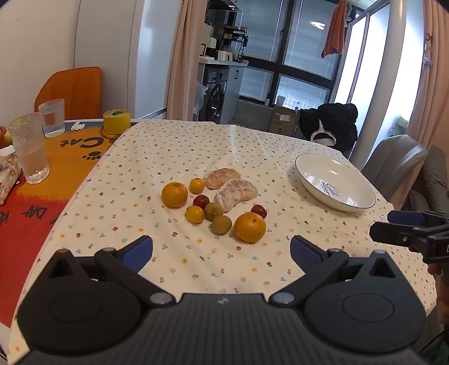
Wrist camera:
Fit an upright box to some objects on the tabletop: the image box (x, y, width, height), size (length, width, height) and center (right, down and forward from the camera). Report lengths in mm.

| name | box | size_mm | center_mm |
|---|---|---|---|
| green round fruit | [211, 215, 21, 19] | [24, 16, 21] | [-4, 60, 278] |
| green round fruit | [204, 202, 20, 20] | [22, 20, 21] | [-16, 44, 297] |

